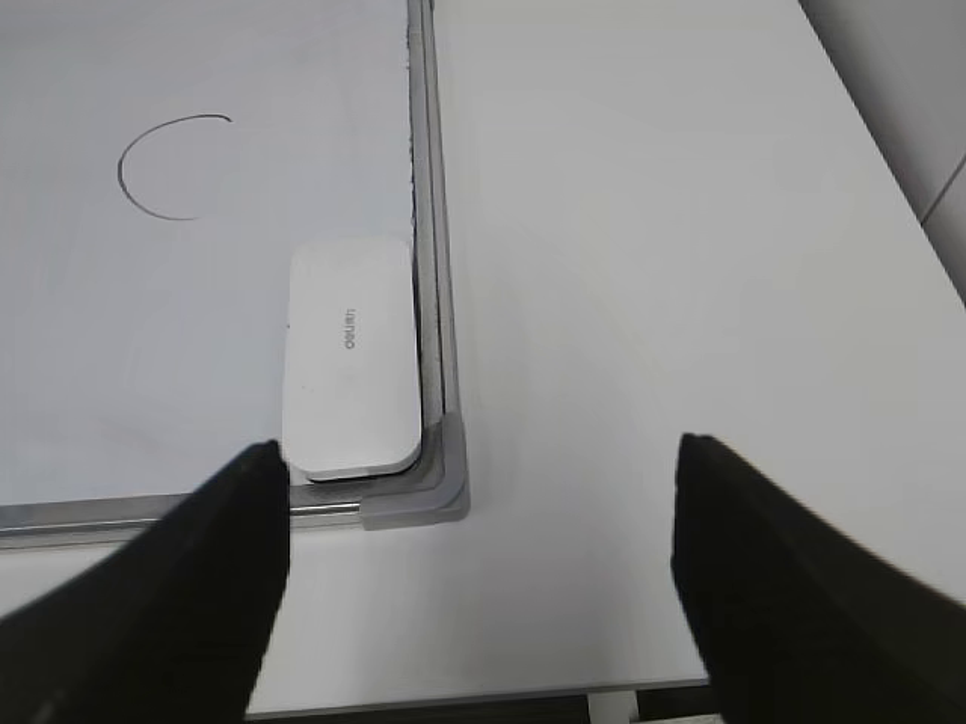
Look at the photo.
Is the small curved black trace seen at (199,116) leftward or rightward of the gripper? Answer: left
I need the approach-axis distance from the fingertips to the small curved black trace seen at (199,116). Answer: 39.7 centimeters
